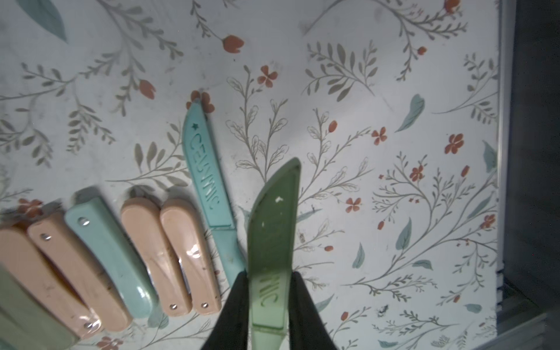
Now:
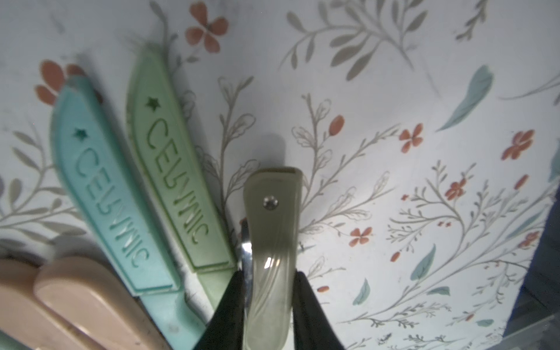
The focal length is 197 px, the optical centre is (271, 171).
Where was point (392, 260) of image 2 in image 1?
[379, 228]
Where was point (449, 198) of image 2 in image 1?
[413, 179]
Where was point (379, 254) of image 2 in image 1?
[369, 221]
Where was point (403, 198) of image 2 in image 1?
[380, 177]
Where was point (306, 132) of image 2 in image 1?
[315, 130]
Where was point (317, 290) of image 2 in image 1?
[324, 248]
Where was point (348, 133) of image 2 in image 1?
[340, 131]
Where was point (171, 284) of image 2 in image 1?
[230, 224]
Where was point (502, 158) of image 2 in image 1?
[445, 152]
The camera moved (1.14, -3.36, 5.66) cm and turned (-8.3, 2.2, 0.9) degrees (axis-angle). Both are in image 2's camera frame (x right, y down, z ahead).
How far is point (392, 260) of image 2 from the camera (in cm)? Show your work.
Same point in image 1: (379, 228)
Lens distortion: small, but non-square pixels can throw off triangulation
Depth ≈ 12.7 cm
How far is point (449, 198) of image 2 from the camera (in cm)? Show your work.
Same point in image 1: (413, 179)
Lens distortion: small
With the camera's turn undone = (413, 179) rotated by (8.3, -2.2, -0.9) degrees = (402, 148)
Shift in y = 148 − 198 = -50 px
Pixels from centre = 148 − 171 = -23 px
Depth = (focal length × move down − pixels from centre × move ahead) / shift = (197 × (-3.36) − (-23) × 5.66) / (-50) = (-661.92 − (-130.18)) / (-50) = -531.74 / (-50) = 10.6 cm
